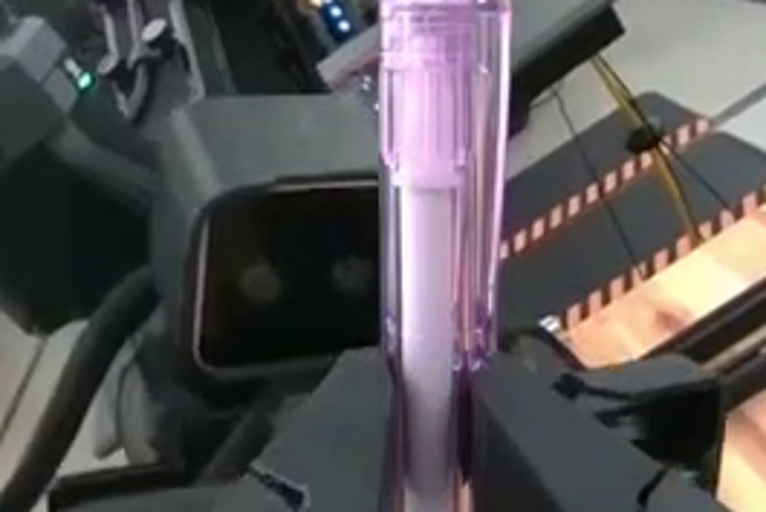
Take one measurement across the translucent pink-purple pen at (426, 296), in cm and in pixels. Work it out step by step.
Actual size ≈ 1.2 cm
Edges: (385, 296), (489, 296)
Size in pixels = 489 − 385 = 104 px
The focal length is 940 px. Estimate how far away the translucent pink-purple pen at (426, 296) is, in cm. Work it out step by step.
Distance from the camera = focal length × actual size ÷ size in pixels = 940 × 1.2 ÷ 104 = 10.8 cm
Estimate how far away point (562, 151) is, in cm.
311.9
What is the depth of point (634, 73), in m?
3.369
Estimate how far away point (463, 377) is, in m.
0.104
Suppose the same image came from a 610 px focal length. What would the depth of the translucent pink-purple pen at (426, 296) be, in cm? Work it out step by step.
Distance from the camera = focal length × actual size ÷ size in pixels = 610 × 1.2 ÷ 104 = 7.0 cm
